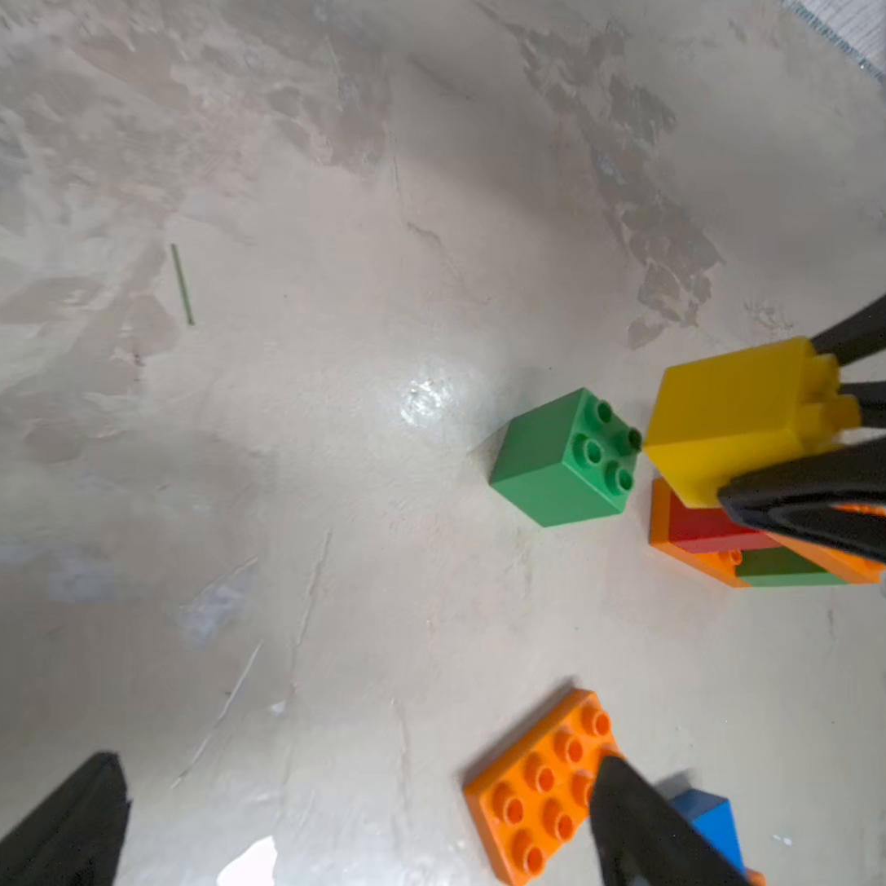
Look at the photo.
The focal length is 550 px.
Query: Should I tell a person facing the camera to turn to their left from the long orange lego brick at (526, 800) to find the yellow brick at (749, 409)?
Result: yes
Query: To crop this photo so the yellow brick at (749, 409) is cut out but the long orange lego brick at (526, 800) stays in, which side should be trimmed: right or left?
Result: right
